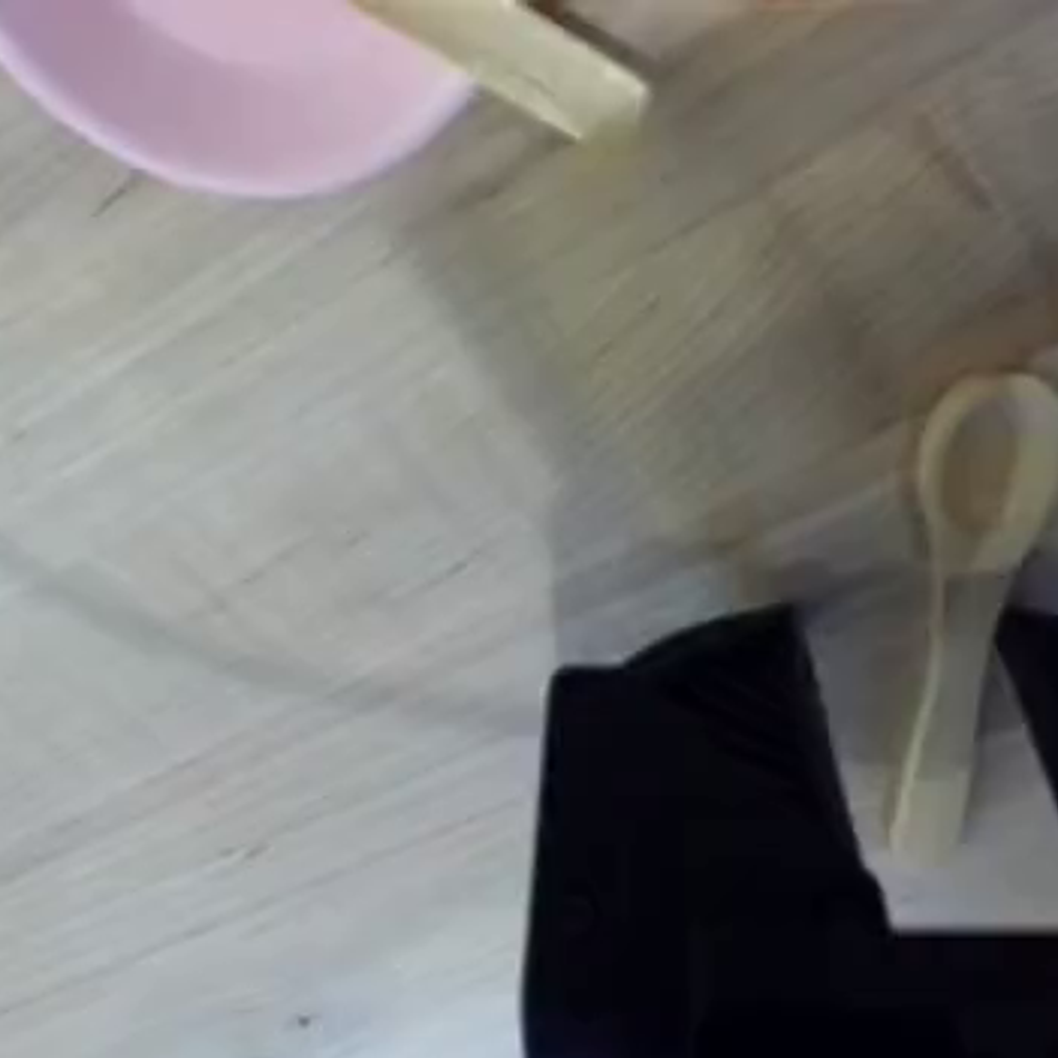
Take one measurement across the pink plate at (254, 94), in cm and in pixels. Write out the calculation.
Real size ≈ 5.8 cm
Edges: (34, 97), (465, 97)
Apparent size = 465 - 34 = 431 px
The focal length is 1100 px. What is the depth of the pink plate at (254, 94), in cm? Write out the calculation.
Depth = focal length × real size / apparent size = 1100 × 5.8 / 431 = 14.8 cm
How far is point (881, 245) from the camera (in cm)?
17.3
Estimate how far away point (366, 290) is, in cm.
17.5
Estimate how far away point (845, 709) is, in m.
0.218
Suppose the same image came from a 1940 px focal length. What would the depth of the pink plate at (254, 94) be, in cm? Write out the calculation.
Depth = focal length × real size / apparent size = 1940 × 5.8 / 431 = 26.1 cm
